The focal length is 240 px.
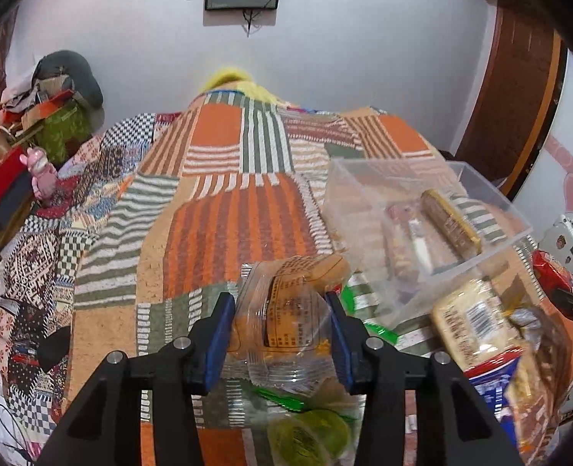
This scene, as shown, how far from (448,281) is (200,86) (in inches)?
60.10

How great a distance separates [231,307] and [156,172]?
0.412 m

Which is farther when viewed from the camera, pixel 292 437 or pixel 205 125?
pixel 205 125

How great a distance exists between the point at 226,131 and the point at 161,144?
15.8 centimetres

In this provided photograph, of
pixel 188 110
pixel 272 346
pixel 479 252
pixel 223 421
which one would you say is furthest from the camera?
pixel 188 110

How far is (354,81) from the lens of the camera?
133.6 cm

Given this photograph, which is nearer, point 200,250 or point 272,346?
point 272,346

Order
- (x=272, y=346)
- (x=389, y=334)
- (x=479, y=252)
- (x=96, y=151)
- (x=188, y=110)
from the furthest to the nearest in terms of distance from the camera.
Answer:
(x=96, y=151) → (x=188, y=110) → (x=479, y=252) → (x=389, y=334) → (x=272, y=346)

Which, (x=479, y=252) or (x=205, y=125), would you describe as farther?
(x=205, y=125)

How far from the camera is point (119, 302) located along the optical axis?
0.667ft

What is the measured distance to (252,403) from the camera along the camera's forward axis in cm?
13.6

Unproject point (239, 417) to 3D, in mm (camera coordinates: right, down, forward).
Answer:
(-33, 130, 127)

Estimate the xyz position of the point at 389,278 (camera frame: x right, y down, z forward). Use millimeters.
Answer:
(81, 35, 170)

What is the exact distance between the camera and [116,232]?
0.277 metres

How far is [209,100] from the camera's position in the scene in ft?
1.859

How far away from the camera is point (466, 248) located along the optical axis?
8.58 inches

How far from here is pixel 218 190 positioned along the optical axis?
0.387 m

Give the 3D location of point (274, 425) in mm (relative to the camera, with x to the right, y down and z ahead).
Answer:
(-7, 126, 116)

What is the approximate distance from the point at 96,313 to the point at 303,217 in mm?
278

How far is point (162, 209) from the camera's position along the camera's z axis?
0.339 m

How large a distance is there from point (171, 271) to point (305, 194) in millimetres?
196

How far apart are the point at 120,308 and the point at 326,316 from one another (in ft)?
0.743

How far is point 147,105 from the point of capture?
44.93 inches
